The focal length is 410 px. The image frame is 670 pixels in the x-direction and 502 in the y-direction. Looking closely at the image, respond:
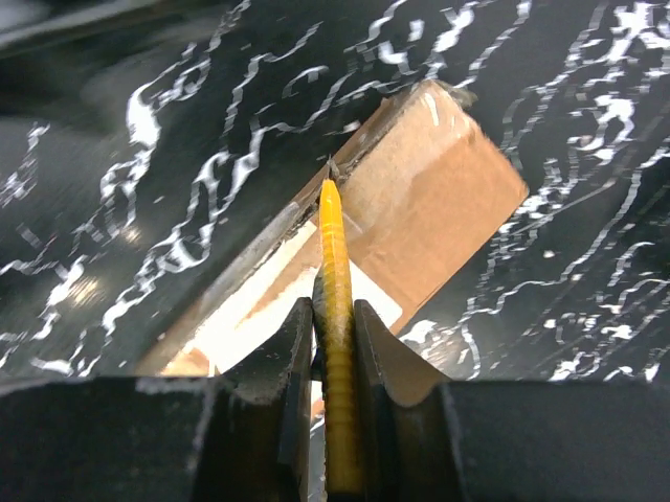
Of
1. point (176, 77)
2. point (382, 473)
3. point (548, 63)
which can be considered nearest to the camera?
point (382, 473)

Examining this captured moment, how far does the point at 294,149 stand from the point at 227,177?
44 millimetres

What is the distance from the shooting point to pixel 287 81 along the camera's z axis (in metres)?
0.241

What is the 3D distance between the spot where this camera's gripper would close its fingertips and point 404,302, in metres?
0.057

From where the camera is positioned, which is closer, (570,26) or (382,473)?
(382,473)

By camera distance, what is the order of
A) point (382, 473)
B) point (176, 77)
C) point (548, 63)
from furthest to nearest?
point (548, 63), point (176, 77), point (382, 473)

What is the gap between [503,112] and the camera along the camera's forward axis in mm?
256

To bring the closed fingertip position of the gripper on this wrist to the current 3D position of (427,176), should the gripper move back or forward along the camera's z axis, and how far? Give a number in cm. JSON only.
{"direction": "forward", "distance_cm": 2.4}

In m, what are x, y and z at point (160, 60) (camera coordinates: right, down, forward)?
(-0.102, -0.112, 0.232)

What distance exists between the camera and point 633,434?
1.23 inches

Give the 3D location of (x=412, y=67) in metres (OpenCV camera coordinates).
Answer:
(0.045, -0.114, 0.246)

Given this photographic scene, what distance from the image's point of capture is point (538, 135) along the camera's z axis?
0.856 feet

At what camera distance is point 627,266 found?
0.281 m

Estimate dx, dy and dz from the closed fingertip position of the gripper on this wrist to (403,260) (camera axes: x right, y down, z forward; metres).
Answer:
(0.031, -0.017, 0.037)

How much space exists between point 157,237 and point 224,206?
0.045m

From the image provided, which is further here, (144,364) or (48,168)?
(144,364)

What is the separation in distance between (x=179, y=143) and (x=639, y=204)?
0.988ft

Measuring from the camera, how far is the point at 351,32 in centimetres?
24.0

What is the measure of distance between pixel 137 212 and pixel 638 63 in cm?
32.7

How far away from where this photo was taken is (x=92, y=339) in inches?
9.94

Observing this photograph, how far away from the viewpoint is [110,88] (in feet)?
0.760

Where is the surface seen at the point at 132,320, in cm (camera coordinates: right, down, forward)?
(-12.8, 4.1, 25.3)

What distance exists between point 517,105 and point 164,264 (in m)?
0.241

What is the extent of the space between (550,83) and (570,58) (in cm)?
2.0

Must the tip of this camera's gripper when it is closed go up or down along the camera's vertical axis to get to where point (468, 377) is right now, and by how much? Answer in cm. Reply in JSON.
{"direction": "down", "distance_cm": 6.5}

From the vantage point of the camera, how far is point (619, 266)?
11.05 inches

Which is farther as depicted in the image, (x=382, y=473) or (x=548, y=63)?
(x=548, y=63)
